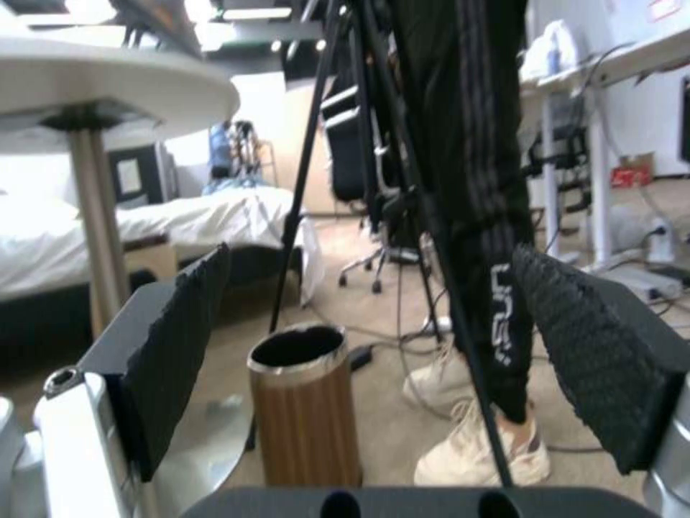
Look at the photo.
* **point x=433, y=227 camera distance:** 0.6 meters
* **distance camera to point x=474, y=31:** 0.6 meters
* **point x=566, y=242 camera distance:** 2.2 meters
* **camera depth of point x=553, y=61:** 1.7 meters
